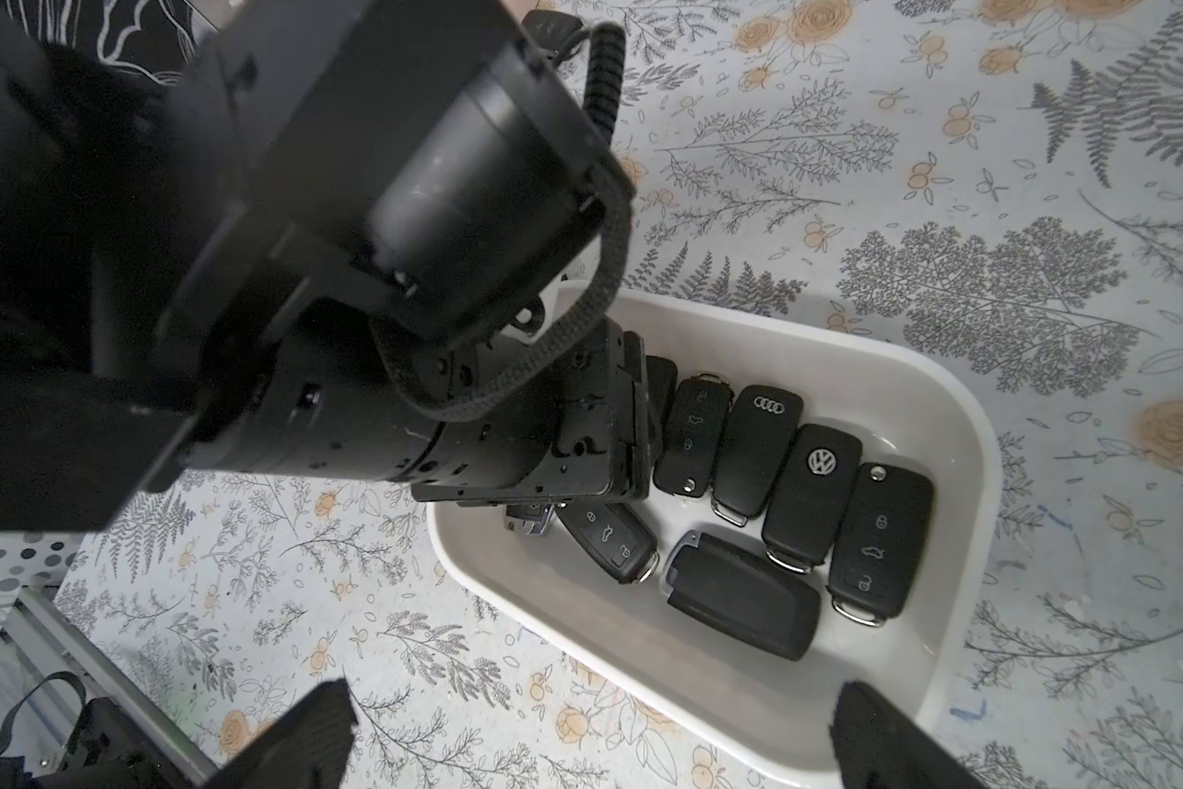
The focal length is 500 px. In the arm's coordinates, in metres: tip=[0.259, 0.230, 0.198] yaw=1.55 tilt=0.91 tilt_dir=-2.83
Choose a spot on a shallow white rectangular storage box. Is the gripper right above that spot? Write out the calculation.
Shallow white rectangular storage box: pixel (754, 701)
Where the gripper would land: (734, 667)
Error right in the image ≈ 0.009 m
Error up in the image ≈ -0.013 m
Image right, in the arm's axes = (cos(yaw), sin(yaw)) = (cos(1.55), sin(1.55)) = (0.021, 1.000)
Image up, in the arm's axes = (-sin(yaw), cos(yaw)) = (-1.000, 0.021)
Move = error right · image right + error up · image up = 0.009 · (0.021, 1.000) + (-0.013) · (-1.000, 0.021) = (0.013, 0.009) m
Target = tip + move = (0.259, 0.230) + (0.013, 0.009) = (0.272, 0.239) m
Length of the move = √(0.013² + 0.009²) = 0.016 m
Lined up (within 0.02 m)? 0.016 < 0.02, so yes
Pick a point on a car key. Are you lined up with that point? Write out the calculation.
Car key: pixel (893, 497)
Where the gripper would land: (734, 667)
Error right in the image ≈ 0.081 m
Error up in the image ≈ 0.070 m
Image right, in the arm's axes = (cos(yaw), sin(yaw)) = (cos(1.55), sin(1.55)) = (0.021, 1.000)
Image up, in the arm's axes = (-sin(yaw), cos(yaw)) = (-1.000, 0.021)
Move = error right · image right + error up · image up = 0.081 · (0.021, 1.000) + 0.070 · (-1.000, 0.021) = (-0.068, 0.082) m
Target = tip + move = (0.259, 0.230) + (-0.068, 0.082) = (0.191, 0.312) m
Length of the move = √((-0.068)² + 0.082²) = 0.107 m
Lined up (within 0.02 m)? 0.107 ≥ 0.02, so no
